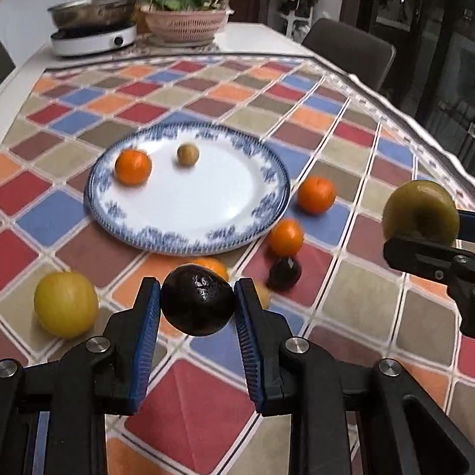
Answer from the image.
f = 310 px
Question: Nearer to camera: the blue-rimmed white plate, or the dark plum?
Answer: the dark plum

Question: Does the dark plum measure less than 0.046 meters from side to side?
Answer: yes

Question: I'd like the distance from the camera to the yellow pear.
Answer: approximately 0.191 meters

